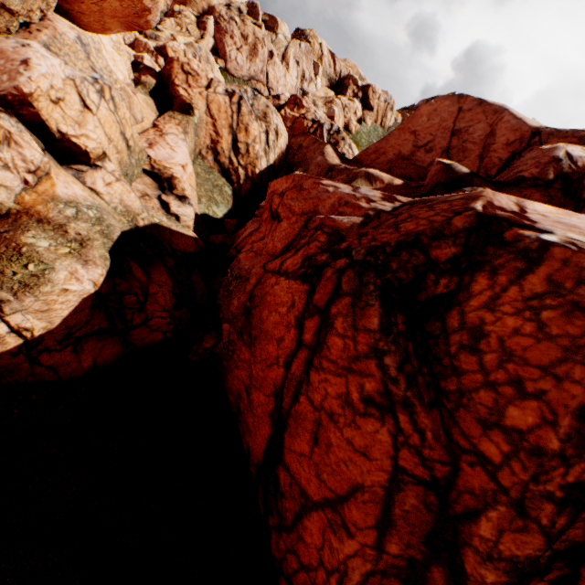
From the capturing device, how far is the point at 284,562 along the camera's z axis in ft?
27.6

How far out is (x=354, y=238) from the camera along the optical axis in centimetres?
950

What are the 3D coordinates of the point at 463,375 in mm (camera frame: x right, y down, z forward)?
(3912, 1888, 6676)

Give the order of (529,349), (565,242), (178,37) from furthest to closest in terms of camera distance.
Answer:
(178,37)
(565,242)
(529,349)

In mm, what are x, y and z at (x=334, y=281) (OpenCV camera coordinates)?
(1164, -294, 8188)

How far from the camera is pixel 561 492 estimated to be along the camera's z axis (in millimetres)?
5285

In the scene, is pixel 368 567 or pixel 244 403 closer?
pixel 368 567

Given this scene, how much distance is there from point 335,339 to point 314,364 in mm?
1181

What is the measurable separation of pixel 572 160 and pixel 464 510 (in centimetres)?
2077

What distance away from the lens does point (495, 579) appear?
223 inches

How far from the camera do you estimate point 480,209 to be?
773cm

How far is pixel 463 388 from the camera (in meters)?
6.56

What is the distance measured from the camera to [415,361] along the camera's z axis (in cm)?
746

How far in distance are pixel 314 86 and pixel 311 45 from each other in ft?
23.2

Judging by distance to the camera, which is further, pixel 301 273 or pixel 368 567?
pixel 301 273

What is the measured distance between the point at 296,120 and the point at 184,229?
81.2 feet

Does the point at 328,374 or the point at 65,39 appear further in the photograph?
the point at 65,39

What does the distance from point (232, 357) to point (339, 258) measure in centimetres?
636

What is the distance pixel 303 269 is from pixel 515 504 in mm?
7397

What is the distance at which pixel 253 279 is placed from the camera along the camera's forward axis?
38.3ft

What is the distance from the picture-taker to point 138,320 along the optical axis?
1215 cm

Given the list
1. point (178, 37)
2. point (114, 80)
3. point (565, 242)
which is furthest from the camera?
point (178, 37)

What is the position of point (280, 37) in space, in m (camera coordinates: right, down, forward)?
(-1.62, -33.60, 38.47)
